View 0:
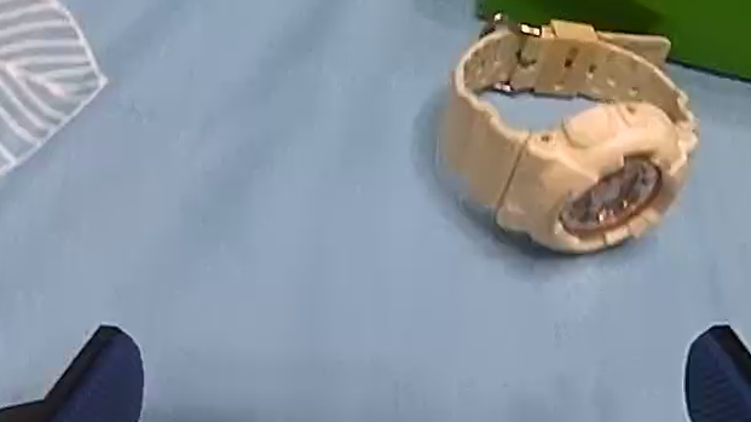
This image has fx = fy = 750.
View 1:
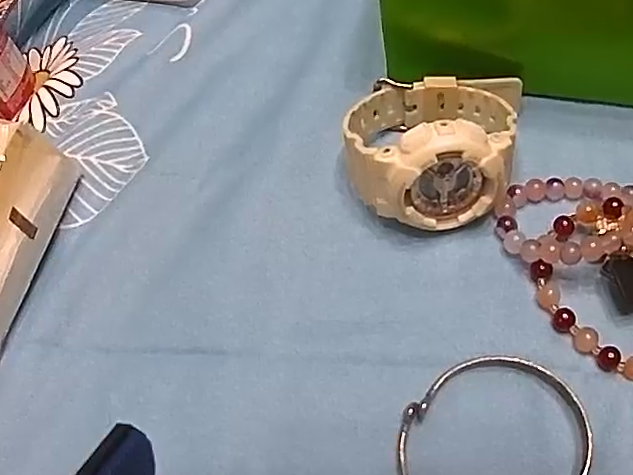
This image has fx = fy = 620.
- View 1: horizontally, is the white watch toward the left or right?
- right
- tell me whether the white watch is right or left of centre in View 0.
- right
